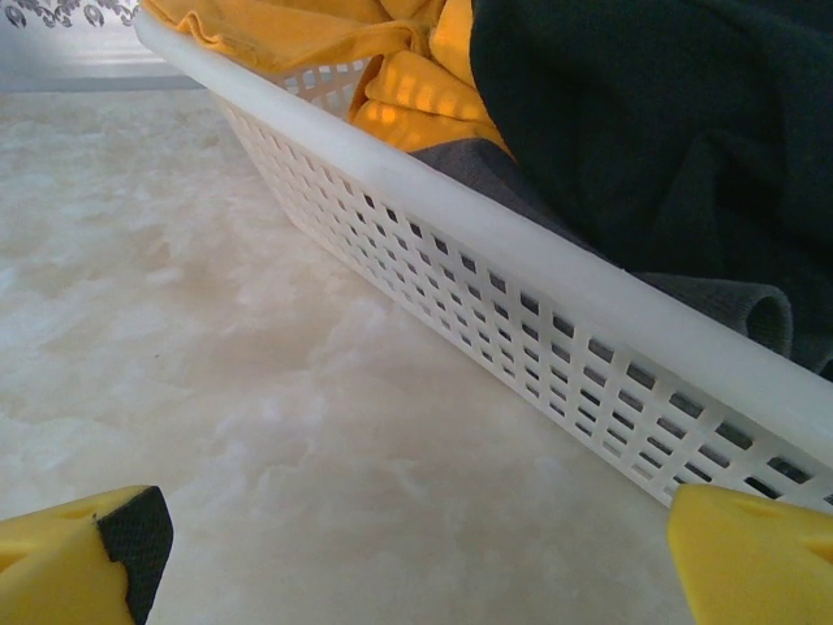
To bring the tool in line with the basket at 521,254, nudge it right.
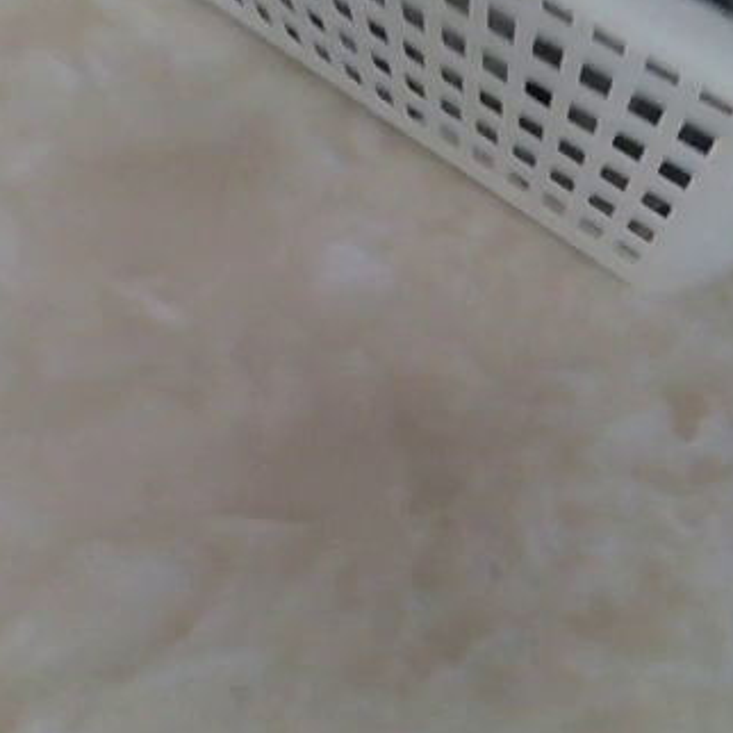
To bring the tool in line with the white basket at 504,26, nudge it right.
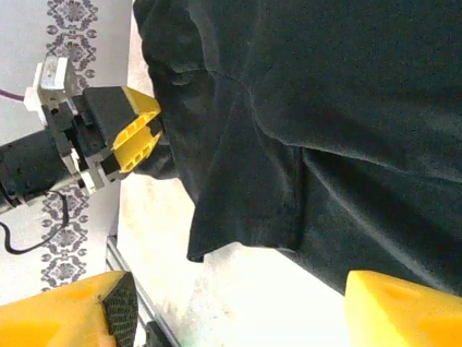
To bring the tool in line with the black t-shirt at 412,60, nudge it right.
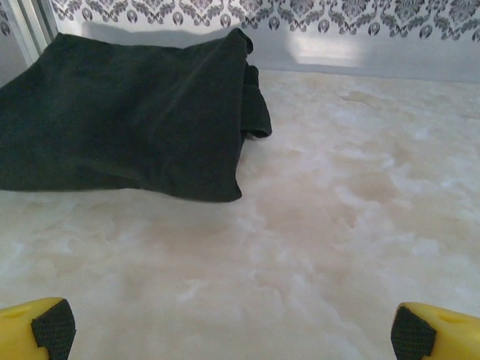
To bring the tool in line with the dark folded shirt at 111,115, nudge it left.
